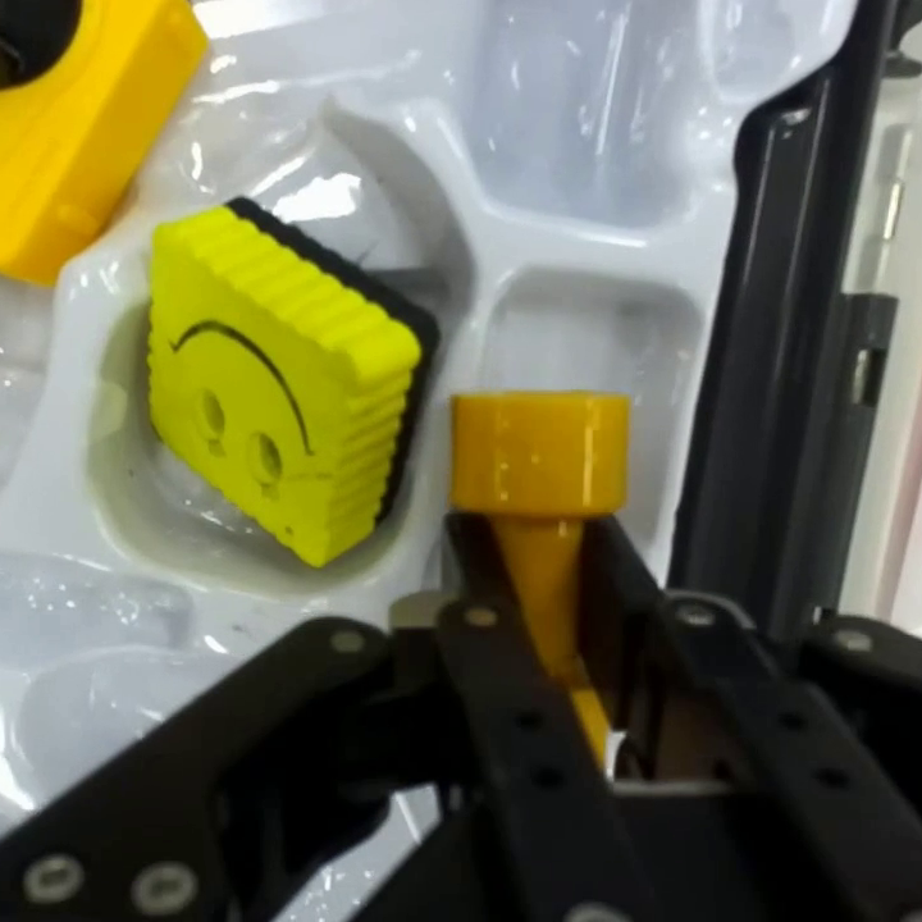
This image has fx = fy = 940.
Would a ruler show the bright yellow smiley block as wider than 3.2 cm?
[a] No
[b] Yes
Answer:
b
Tell me how far into the scene the yellow tape measure sits, measured from the camera.
[a] 8 cm
[b] 16 cm
[c] 32 cm
Answer:
b
How far back from the lens is the bright yellow smiley block?
[a] 15 cm
[b] 26 cm
Answer:
a
